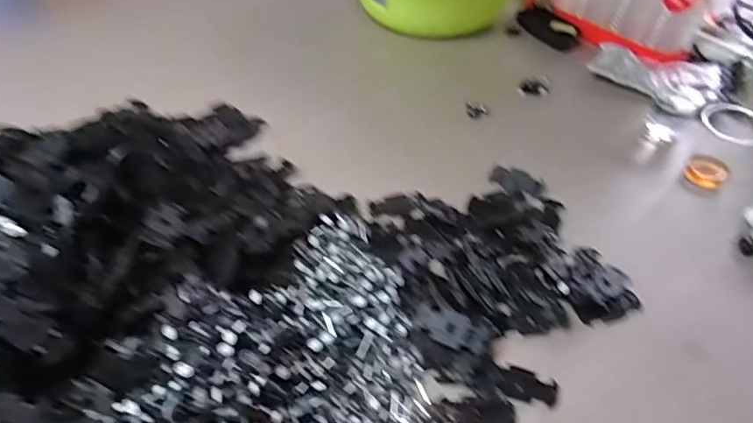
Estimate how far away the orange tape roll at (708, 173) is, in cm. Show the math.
Edges: (682, 173), (729, 173)
True size ≈ 5.6 cm
Apparent size = 729 − 682 = 47 px
Focal length ≈ 500 px
Depth = focal length × true size / apparent size = 500 × 5.6 / 47 = 59.6 cm
